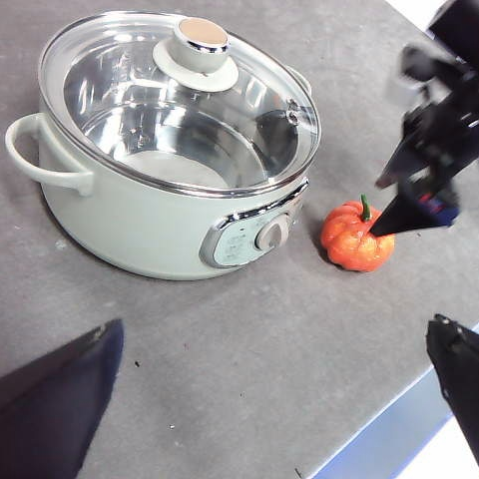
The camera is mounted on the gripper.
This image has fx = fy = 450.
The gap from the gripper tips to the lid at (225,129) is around 394 mm.
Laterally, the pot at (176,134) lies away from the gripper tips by 115 mm left.
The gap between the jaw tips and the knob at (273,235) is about 273 mm.
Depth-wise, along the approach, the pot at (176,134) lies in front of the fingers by 410 mm.
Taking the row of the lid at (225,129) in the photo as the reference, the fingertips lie below it.
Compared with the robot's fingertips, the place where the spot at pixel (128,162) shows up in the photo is higher.
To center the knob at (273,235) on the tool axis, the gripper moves 3 mm left and 65 mm down.
